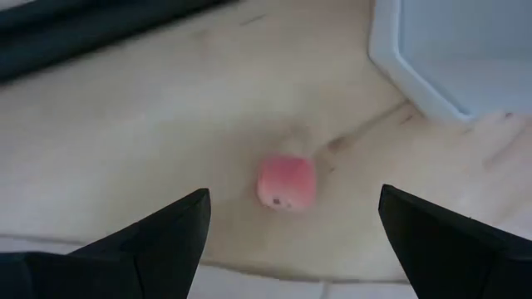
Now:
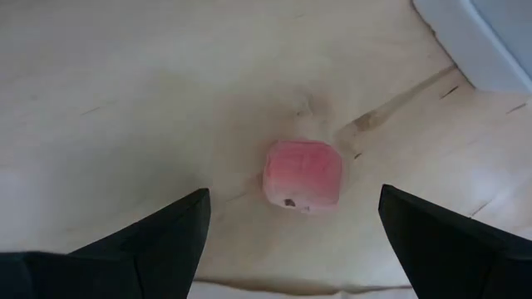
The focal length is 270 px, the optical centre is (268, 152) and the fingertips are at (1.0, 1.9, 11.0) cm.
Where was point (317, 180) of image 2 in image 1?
[296, 184]
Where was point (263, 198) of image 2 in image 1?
[257, 201]
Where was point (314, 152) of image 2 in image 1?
[297, 165]
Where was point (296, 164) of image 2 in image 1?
[282, 173]
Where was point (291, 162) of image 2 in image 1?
[278, 171]
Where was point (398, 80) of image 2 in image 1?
[362, 111]
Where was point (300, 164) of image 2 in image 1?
[285, 173]
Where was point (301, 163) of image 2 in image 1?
[286, 172]
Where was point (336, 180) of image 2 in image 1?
[315, 186]
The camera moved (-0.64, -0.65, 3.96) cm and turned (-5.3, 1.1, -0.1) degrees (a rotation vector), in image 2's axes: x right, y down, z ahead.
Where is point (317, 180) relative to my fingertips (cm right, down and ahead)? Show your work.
In image 1: (296, 184)
Lens distortion: small
With the camera's turn undone = (296, 184) rotated by (5.3, -1.1, 0.1) degrees = (291, 159)
Parallax in x = 291 − 317 = -26 px
Pixels from centre = 291 − 268 = 23 px
Depth = (focal length × move right − pixels from centre × move ahead) ÷ parallax = (270 × (-0.64) − 23 × 3.96) ÷ (-26) = (-172.8 − 91.08) ÷ (-26) = -263.88 ÷ (-26) = 10.1 cm
Right of the camera = (x − centre x) × depth ÷ focal length = (317 − 268) × 10.1 ÷ 270 = 1.8 cm
Down from the camera = (y − centre y) × depth ÷ focal length = (180 − 152) × 10.1 ÷ 270 = 1.0 cm
From the fingertips = (right, down, depth) − fingertips = (1.8, 1.0, 10.1) − (1.0, 1.9, 11.0) = (0.8, -0.9, -0.9) cm
Between the fingers? maybe
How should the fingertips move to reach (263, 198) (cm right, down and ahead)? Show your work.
In image 1: (257, 201)
Lens distortion: small
With the camera's turn undone = (257, 201) rotated by (5.3, -1.1, 0.1) degrees = (252, 176)
Parallax in y = 176 − 198 = -22 px
Pixels from centre = 176 − 152 = 24 px
Depth = (focal length × move down − pixels from centre × move ahead) ÷ parallax = (270 × (-0.65) − 24 × 3.96) ÷ (-22) = (-175.5 − 95.04) ÷ (-22) = -270.54 ÷ (-22) = 12.3 cm
Right of the camera = (x − centre x) × depth ÷ focal length = (263 − 268) × 12.3 ÷ 270 = -0.2 cm
Down from the camera = (y − centre y) × depth ÷ focal length = (198 − 152) × 12.3 ÷ 270 = 2.1 cm
From the fingertips = (right, down, depth) − fingertips = (-0.2, 2.1, 12.3) − (1.0, 1.9, 11.0) = (-1.2, 0.2, 1.3) cm
Between the fingers? maybe
